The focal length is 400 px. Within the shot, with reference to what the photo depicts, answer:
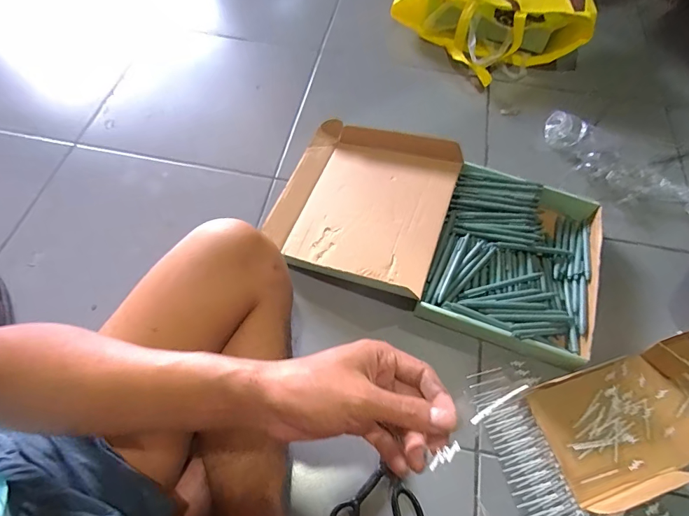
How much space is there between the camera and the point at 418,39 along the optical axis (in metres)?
1.01

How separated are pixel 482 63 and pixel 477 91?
0.06 metres

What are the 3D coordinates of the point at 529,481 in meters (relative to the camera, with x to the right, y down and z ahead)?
(0.248, 0.301, 0.540)

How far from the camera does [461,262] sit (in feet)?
2.15

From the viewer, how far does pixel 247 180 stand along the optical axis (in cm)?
76.4

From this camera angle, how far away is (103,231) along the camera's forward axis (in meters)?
0.71

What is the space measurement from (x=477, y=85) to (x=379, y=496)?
2.803 feet

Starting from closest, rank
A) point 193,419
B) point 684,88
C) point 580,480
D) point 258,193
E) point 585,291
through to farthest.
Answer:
1. point 193,419
2. point 580,480
3. point 585,291
4. point 258,193
5. point 684,88

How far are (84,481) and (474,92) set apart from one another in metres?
0.97

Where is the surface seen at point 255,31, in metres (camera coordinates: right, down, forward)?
(-0.307, -0.778, 1.377)

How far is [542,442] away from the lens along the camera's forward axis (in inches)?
22.17

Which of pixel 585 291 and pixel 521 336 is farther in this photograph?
pixel 585 291

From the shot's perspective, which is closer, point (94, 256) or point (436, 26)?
point (94, 256)

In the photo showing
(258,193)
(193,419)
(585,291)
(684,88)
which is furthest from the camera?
(684,88)

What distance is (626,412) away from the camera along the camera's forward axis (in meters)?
0.58

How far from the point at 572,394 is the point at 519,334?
0.420ft

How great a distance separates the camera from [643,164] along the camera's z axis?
0.80 m

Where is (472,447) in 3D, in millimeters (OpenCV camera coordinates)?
(179, 265, 560)

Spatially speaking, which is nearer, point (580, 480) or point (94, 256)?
point (580, 480)

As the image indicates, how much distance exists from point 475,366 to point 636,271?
36.1 cm

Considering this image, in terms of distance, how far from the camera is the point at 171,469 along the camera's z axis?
16.85 inches

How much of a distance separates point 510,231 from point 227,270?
0.48 m

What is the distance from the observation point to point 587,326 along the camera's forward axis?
1.988ft
